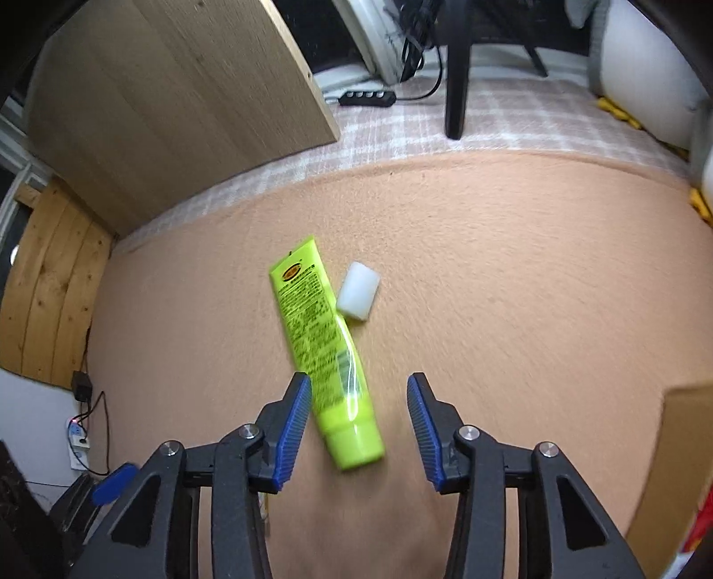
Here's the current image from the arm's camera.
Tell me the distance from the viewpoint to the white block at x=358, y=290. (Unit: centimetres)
~16.1 cm
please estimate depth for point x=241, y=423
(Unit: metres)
~0.177 m
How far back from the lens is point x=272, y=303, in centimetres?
~19.8 cm
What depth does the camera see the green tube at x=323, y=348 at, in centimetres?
~15.3 cm
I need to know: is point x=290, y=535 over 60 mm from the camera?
Yes
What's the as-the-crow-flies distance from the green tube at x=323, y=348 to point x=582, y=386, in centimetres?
~14.9 cm
